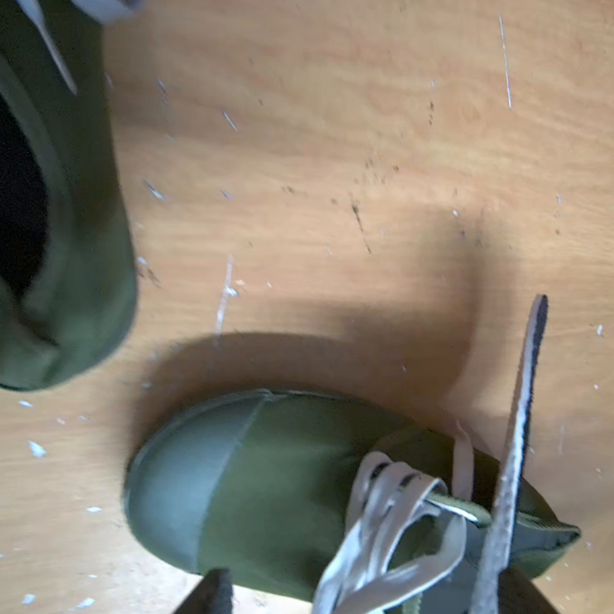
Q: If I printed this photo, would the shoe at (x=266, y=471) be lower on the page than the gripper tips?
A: no
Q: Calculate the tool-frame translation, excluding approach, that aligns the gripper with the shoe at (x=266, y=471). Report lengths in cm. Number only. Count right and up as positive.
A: -4.1, -4.5
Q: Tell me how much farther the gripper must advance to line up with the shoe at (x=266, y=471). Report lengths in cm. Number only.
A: 8.6
